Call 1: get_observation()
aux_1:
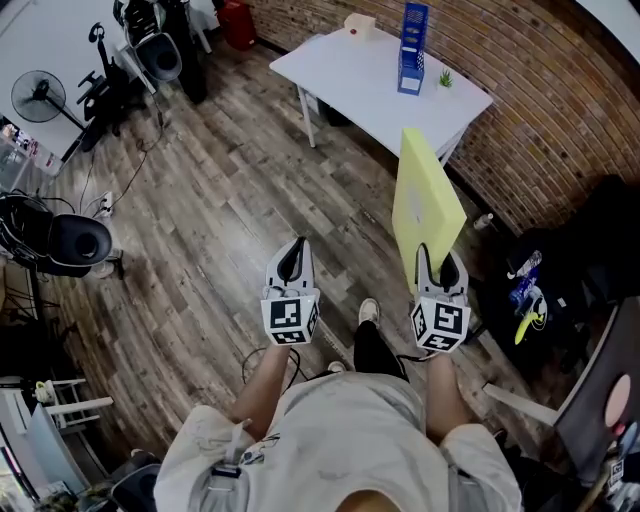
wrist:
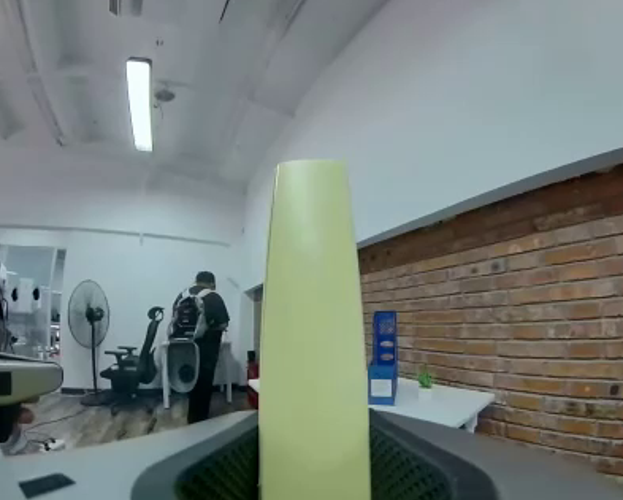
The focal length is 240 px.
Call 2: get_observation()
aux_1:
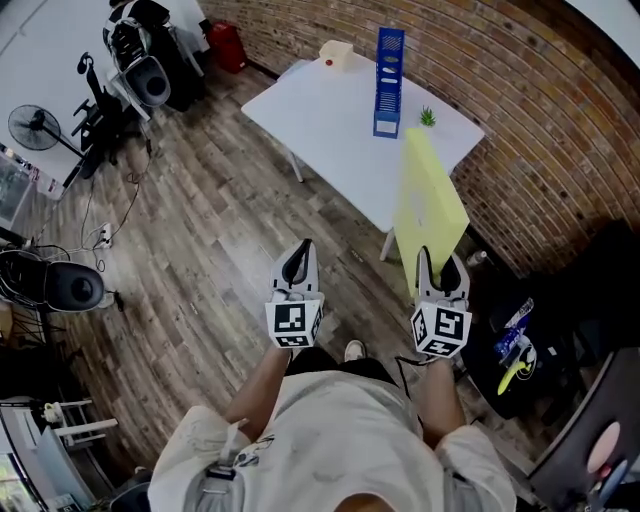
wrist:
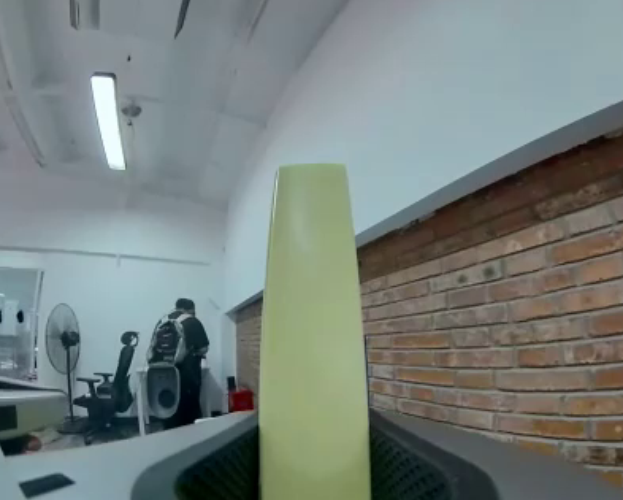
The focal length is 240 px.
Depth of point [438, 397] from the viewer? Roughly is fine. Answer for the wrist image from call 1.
2 ft.
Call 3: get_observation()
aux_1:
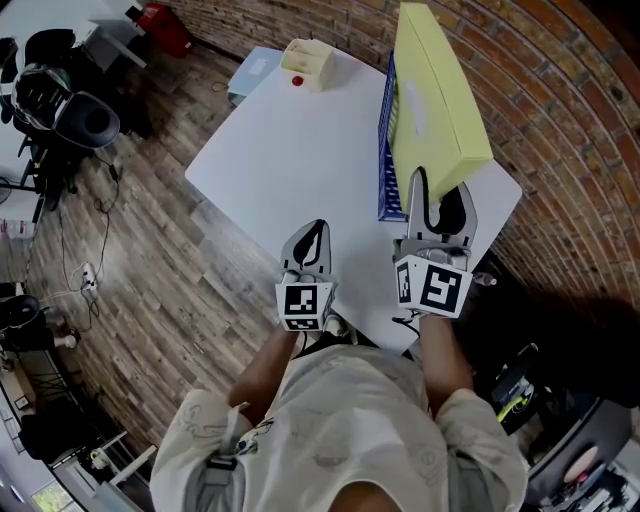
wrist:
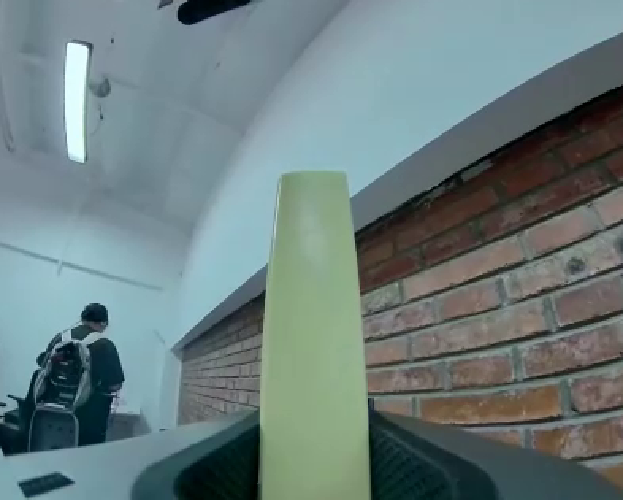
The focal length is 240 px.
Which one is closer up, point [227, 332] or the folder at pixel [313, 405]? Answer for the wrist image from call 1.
The folder at pixel [313, 405].
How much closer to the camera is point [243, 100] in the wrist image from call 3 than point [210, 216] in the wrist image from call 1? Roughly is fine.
5 ft.
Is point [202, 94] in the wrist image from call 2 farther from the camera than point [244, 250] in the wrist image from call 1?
No.
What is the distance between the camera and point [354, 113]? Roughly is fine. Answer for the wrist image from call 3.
2 ft.
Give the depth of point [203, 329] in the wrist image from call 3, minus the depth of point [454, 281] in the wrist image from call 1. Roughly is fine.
2 ft.
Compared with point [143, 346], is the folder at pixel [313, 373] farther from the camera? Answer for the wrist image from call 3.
No.
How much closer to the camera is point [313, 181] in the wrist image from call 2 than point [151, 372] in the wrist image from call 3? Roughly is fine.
6 ft.
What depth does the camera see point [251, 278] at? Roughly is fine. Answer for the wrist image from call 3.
3 ft.
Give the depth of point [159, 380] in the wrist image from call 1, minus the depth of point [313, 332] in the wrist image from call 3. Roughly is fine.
7 ft.
